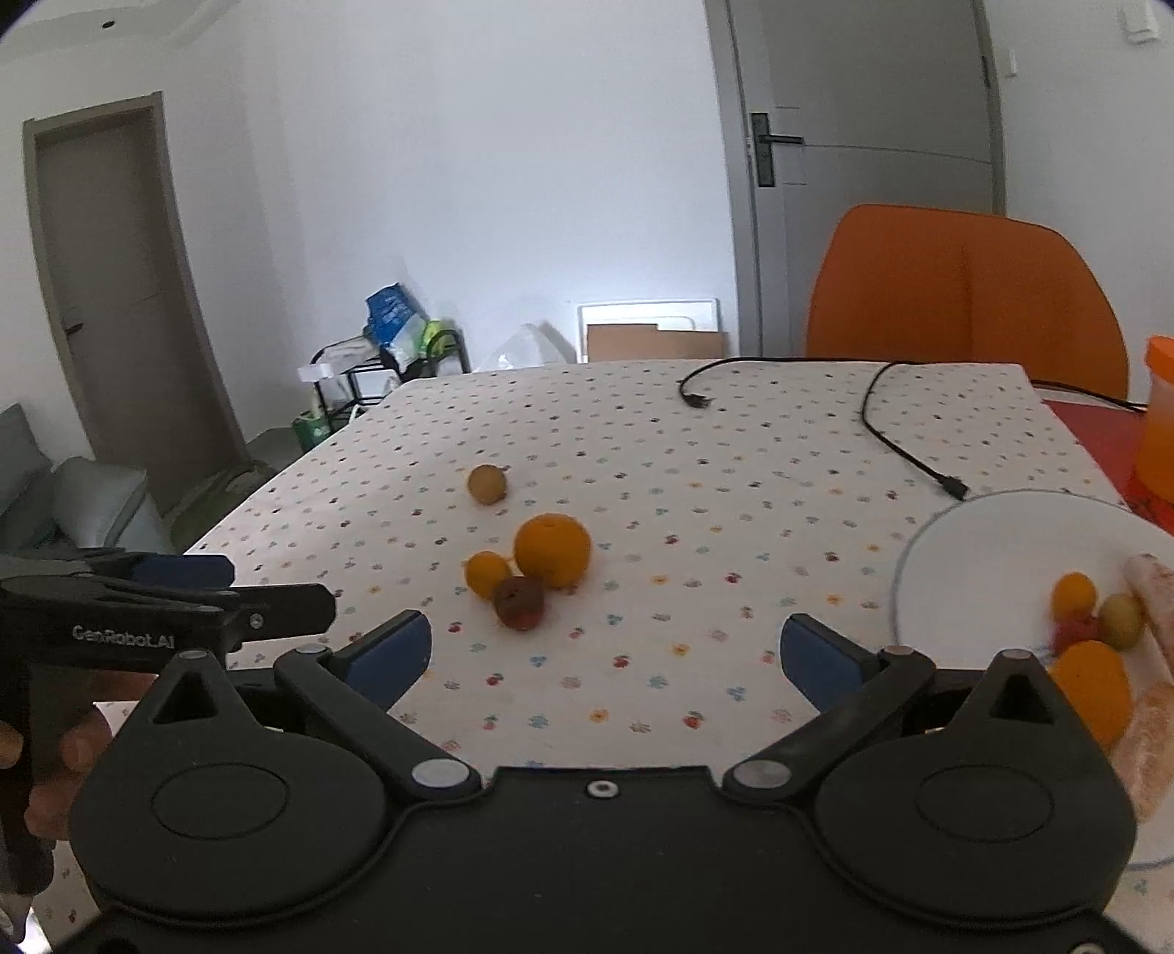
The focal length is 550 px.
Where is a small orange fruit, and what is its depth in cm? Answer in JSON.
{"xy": [486, 568], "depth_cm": 26.6}
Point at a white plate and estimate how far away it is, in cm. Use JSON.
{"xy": [980, 571], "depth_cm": 20.6}
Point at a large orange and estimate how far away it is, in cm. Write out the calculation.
Position in the image: (552, 544)
Edges: (518, 531), (588, 566)
Size in the image = sqrt((588 - 518)**2 + (566 - 531)**2) = 78 px
Physical size ~ 3.8 cm
Distance from the camera = focal length * physical size / size in the image = 550 * 3.8 / 78 = 26.8 cm
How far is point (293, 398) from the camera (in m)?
2.296
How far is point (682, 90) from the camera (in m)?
1.288
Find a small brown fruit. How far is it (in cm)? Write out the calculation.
Position in the image: (519, 601)
Edges: (519, 577), (519, 631)
Size in the image = 631 - 577 = 54 px
Physical size ~ 2.5 cm
Distance from the camera = focal length * physical size / size in the image = 550 * 2.5 / 54 = 25.5 cm
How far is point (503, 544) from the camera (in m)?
0.313
